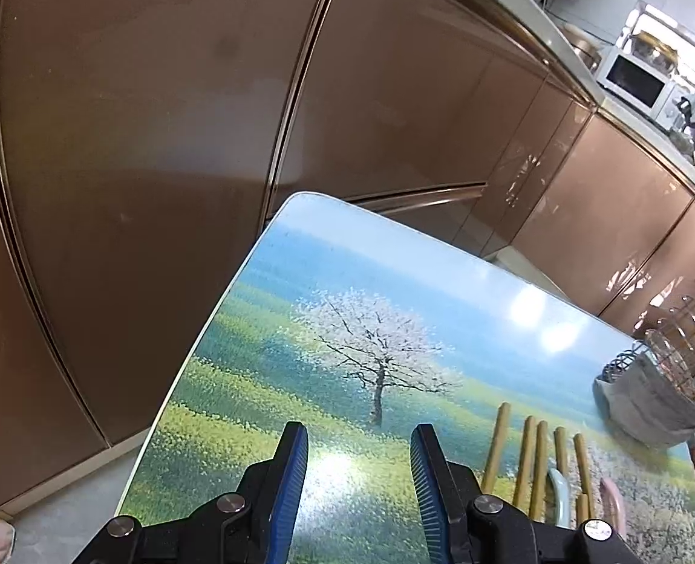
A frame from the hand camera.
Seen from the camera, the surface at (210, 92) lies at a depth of 0.256 metres.
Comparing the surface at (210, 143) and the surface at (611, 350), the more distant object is the surface at (611, 350).
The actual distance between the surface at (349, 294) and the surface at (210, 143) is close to 0.177 metres.
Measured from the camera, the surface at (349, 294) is 0.304 metres away.
